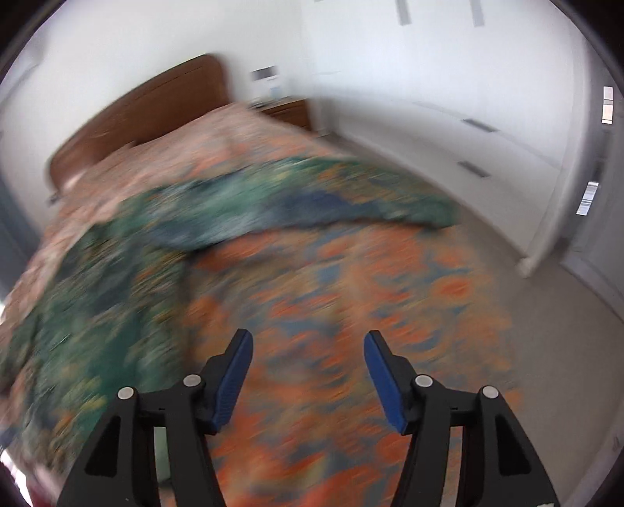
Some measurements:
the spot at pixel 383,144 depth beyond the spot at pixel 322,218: 48.3 in
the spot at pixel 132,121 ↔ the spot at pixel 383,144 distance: 78.3 in
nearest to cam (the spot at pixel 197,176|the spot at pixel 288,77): the spot at pixel 197,176
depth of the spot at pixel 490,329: 6.3 in
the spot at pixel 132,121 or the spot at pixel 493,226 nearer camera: the spot at pixel 493,226
